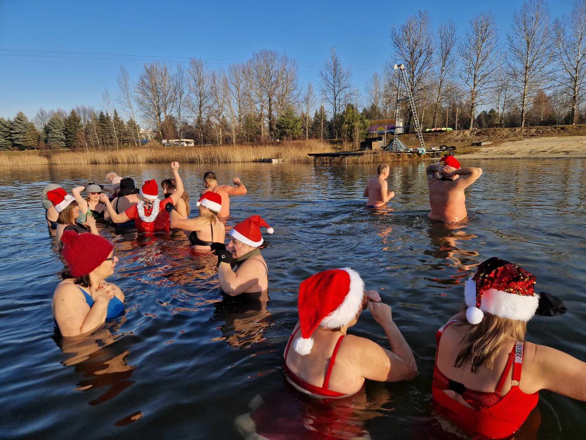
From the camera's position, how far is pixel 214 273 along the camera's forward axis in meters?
6.34

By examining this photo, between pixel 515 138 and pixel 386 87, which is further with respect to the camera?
pixel 386 87

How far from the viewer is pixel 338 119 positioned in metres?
61.2

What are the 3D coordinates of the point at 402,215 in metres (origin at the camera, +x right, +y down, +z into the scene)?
(3.08, -0.14, 10.50)

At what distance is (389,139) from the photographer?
1912 inches

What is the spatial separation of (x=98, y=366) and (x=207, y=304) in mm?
1656

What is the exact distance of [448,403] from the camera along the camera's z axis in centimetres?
269

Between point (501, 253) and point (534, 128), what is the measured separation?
4337 centimetres

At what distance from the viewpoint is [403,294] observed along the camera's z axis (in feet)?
17.2

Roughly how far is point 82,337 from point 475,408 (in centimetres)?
392

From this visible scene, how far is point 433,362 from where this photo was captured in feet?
11.8

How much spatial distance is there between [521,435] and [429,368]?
3.20 feet

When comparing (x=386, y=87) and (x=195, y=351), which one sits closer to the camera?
(x=195, y=351)

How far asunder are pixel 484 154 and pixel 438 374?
121 ft

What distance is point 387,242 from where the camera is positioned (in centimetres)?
796

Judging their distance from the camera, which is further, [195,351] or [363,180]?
[363,180]

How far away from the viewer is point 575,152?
2988 cm

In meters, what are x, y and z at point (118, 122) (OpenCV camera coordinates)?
(-34.92, -19.54, 75.06)

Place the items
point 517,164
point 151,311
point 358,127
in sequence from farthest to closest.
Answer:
point 358,127, point 517,164, point 151,311

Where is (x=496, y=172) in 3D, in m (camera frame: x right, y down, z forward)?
(11.50, -2.67, 21.22)

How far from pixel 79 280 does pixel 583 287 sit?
6338 mm

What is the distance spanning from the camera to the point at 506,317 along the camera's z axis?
220cm

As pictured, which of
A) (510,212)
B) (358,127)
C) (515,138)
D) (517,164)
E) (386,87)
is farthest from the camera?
(386,87)
